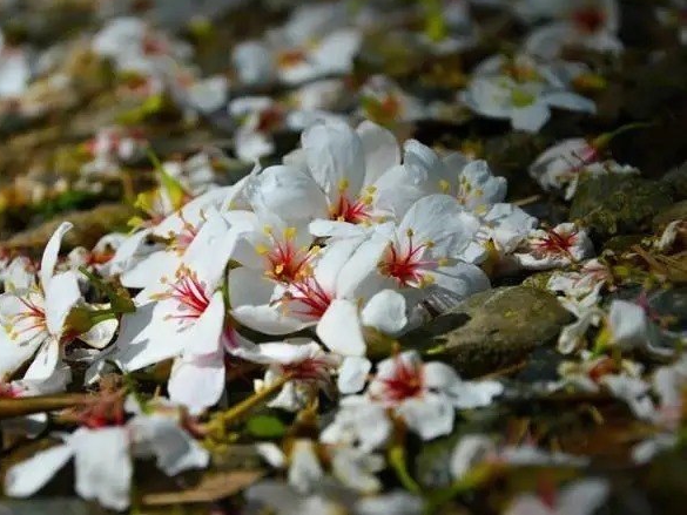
Length of the straight line joining the white petal at [103, 466] and the stone at [491, 330]? Use metres. Round it.
Answer: 0.10 m
Give me the depth of the stone at [491, 330]. Use metres. Round it.
Answer: 0.36 m
Is the flower center at [408, 263]'s width under 0.025 m?
Answer: Yes
Estimate depth: the white petal at [103, 466]. Use metres. Round it.
Answer: 0.33 m
